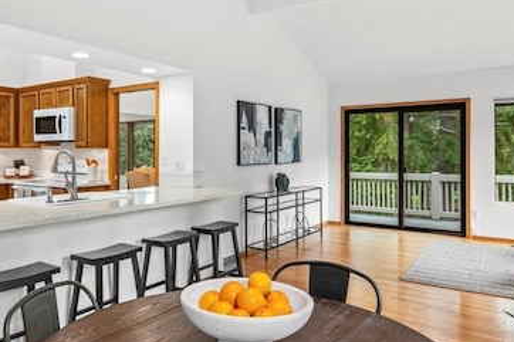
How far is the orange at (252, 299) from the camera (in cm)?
124.4
